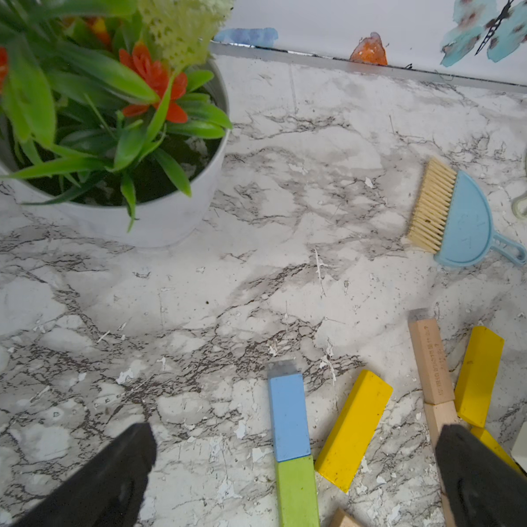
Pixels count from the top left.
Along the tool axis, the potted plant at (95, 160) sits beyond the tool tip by 2.8 inches.
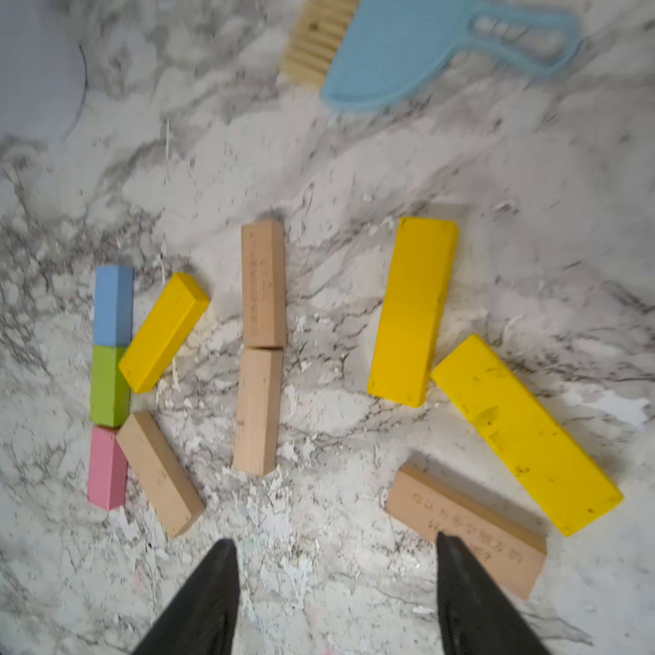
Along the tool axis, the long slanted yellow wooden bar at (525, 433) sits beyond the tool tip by 3.3 inches.
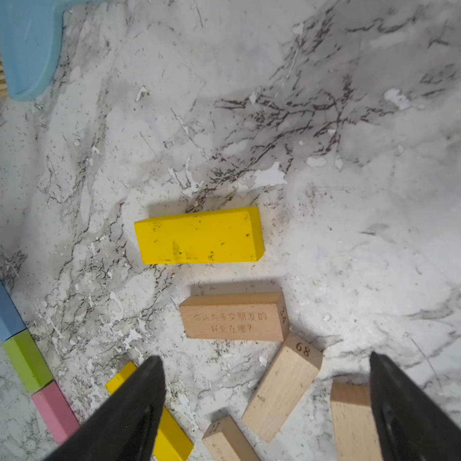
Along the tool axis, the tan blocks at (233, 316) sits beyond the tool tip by 2.7 inches.
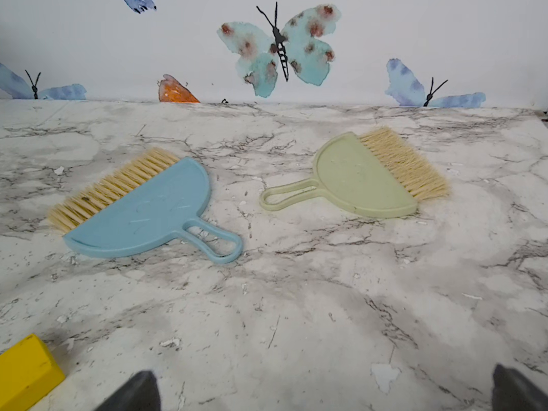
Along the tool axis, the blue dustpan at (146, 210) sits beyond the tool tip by 7.3 inches.
